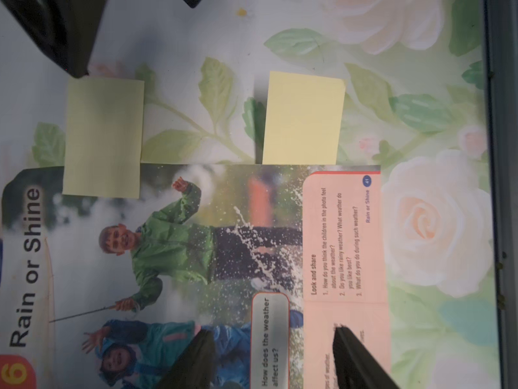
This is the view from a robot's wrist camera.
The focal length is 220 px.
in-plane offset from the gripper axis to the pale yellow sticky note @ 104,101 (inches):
left by 5.2, then up by 3.1
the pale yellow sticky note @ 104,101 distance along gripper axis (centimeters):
12.1
